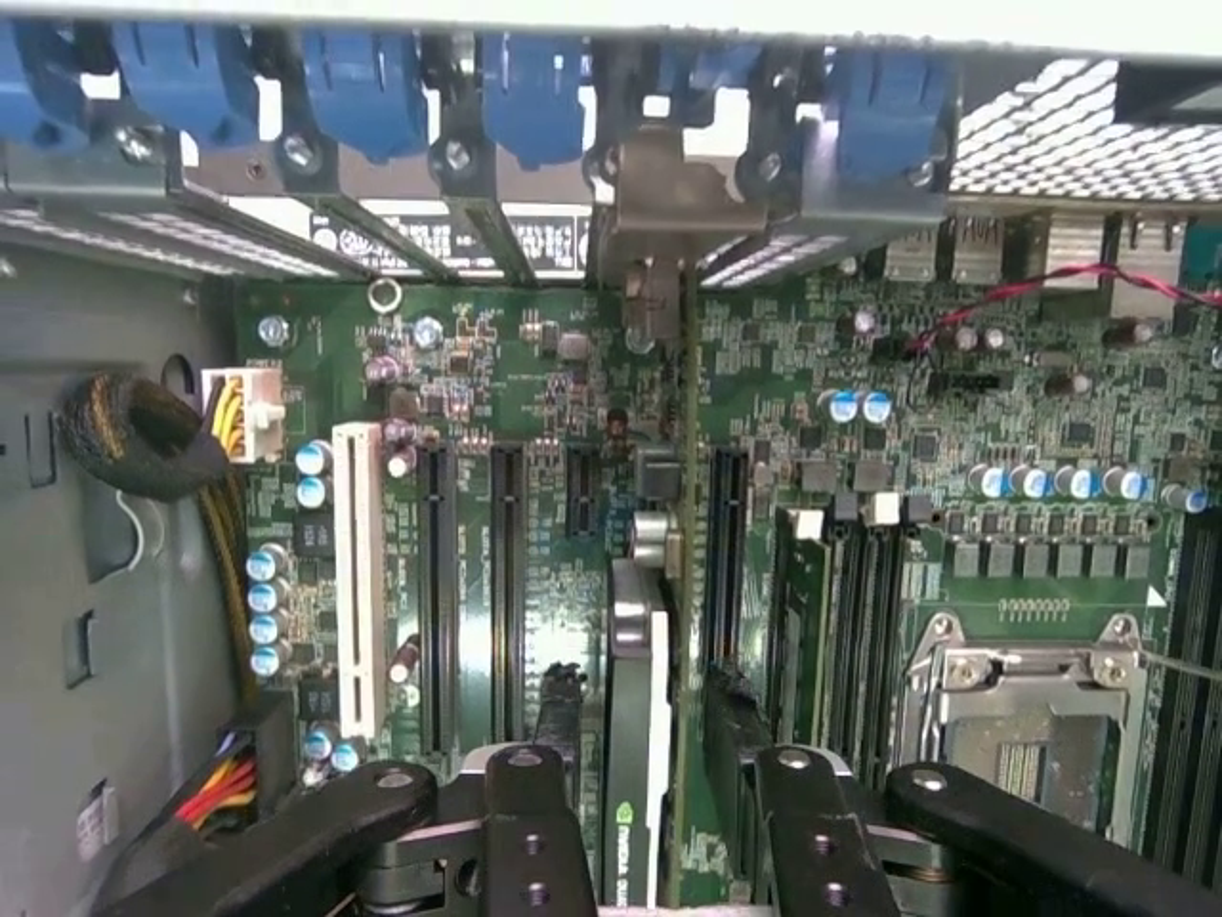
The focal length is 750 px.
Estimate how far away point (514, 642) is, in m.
0.218
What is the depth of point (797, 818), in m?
0.089
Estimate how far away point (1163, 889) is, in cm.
7.7
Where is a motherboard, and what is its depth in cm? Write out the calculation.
Location: (923, 545)
Edge pixels: (252, 598), (1174, 580)
Size in the image = √((1174 - 252)² + (598 - 580)²) = 922 px
Actual size ≈ 27.0 cm
Depth = focal length · actual size / size in the image = 750 · 27.0 / 922 = 22.0 cm
